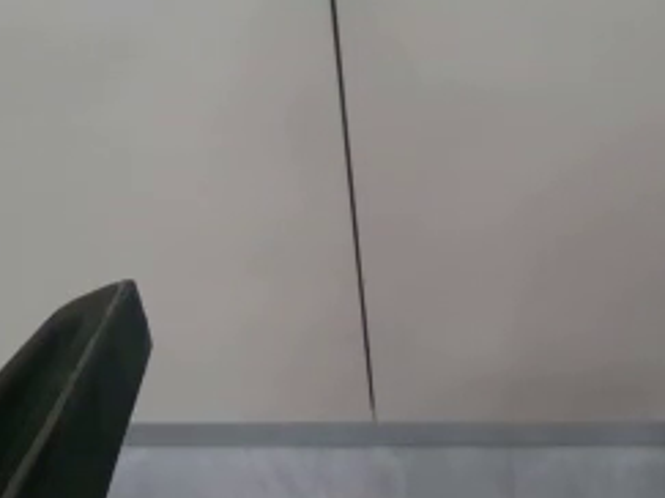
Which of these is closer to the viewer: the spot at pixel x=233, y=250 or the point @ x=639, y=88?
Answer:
point @ x=639, y=88
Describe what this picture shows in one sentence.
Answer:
A plain, pale grey surface split by a thin, dark, slightly slanted line meets a grey strip along the bottom, with a dark, tapered gripper finger poking in at the lower left.
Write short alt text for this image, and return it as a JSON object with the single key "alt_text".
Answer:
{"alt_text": "Close view of flat, pale grey panels with a narrow dark gap between them, and a dark gripper tip at one side."}
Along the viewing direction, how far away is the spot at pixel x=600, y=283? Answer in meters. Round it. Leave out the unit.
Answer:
0.60
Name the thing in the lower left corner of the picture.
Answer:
A dark gripper finger
